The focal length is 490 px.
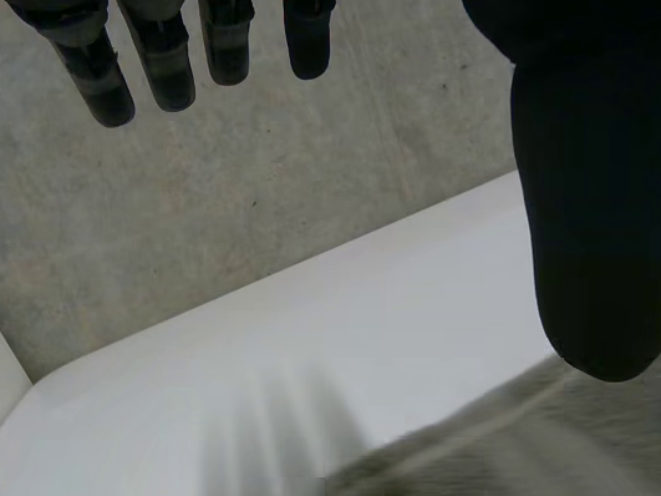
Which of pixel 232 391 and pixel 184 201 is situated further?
pixel 184 201

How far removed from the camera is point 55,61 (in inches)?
22.68

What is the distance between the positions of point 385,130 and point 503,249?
28.3 centimetres

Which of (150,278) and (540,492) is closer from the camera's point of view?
(540,492)

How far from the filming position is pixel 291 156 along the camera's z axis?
2.160 ft

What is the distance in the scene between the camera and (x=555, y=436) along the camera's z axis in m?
0.236

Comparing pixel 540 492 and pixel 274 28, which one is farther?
pixel 274 28

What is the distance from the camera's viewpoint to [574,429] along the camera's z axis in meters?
0.236

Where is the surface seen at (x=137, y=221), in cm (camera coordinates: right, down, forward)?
(-24.8, -3.4, 62.6)

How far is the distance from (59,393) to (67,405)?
58 mm

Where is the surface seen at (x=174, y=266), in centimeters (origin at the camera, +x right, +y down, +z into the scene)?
(-20.7, 2.4, 64.7)

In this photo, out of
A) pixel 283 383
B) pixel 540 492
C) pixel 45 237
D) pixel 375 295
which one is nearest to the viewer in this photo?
pixel 540 492

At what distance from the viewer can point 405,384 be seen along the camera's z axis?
31.8cm

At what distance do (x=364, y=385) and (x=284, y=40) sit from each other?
1.547 feet

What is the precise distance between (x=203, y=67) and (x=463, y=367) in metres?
0.488

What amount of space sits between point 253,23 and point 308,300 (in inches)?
14.11

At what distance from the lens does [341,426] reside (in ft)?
0.985

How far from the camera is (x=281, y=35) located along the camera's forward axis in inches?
24.73

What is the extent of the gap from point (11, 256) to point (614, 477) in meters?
0.656

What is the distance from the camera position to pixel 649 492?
0.636 ft

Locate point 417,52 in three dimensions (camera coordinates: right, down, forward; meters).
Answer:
(0.119, -0.266, 0.674)

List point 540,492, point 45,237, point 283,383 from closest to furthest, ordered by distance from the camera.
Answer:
point 540,492, point 283,383, point 45,237

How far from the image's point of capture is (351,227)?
694 millimetres
